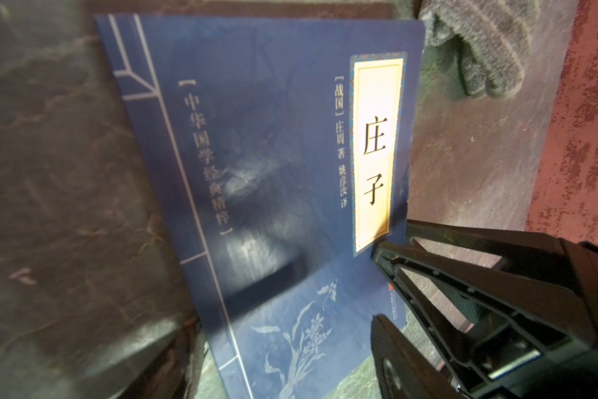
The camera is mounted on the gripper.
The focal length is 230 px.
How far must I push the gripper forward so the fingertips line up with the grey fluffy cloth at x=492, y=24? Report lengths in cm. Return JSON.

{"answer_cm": 9.1}

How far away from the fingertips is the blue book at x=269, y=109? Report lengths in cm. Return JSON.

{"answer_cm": 8.2}

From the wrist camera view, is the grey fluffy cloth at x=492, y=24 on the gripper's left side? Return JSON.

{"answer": false}

